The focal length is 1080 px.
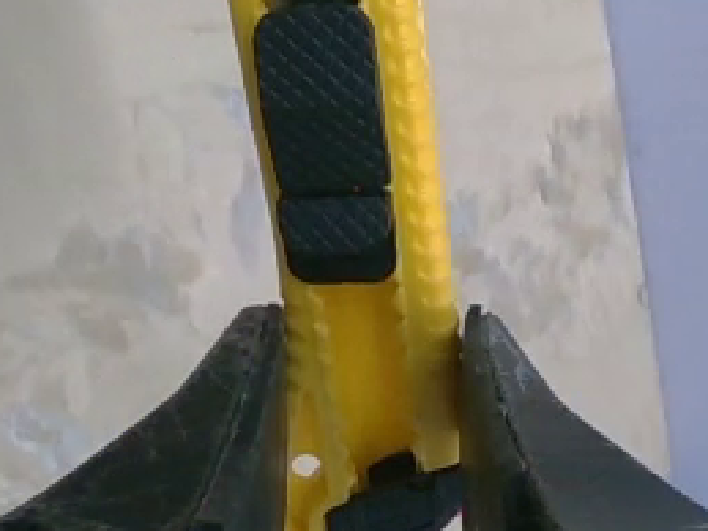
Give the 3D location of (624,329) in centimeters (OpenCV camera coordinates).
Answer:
(15.5, 3.6, 61.5)

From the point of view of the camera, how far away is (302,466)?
15.5 centimetres

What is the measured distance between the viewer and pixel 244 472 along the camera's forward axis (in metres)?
0.092

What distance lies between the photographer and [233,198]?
0.407 metres

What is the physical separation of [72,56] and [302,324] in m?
0.240

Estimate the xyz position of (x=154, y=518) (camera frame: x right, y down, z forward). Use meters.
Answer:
(-0.015, 0.019, 0.081)

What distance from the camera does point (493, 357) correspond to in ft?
0.402

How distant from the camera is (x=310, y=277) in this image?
137mm

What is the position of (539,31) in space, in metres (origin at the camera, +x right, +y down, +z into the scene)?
(0.092, -0.116, 0.527)

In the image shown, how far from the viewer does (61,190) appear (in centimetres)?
35.6

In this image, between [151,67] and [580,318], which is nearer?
[151,67]

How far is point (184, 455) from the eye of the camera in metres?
0.095

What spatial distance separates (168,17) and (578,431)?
30.7cm

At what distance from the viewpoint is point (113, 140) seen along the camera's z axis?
367mm

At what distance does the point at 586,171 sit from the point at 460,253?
0.107m

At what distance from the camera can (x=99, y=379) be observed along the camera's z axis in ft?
1.232

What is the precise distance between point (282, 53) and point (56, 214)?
249mm

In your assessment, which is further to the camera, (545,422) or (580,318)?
(580,318)

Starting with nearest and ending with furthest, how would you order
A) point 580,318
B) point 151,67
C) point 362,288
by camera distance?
point 362,288 → point 151,67 → point 580,318

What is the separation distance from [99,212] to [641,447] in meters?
0.401

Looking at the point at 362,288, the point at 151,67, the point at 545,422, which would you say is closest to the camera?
the point at 545,422
